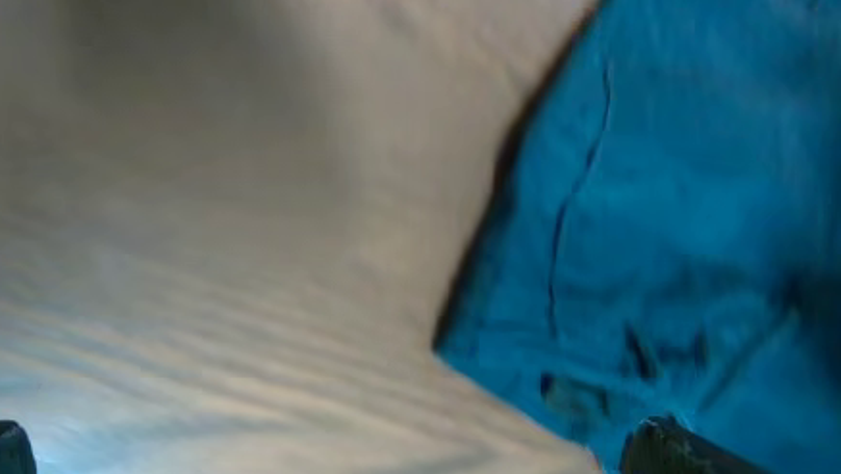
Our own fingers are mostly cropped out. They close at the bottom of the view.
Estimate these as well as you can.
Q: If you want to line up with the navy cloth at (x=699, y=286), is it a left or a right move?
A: Right
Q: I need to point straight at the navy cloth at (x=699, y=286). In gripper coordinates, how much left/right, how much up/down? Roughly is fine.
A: 9 in to the right; 5 in down
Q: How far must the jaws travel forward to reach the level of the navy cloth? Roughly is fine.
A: 10 in
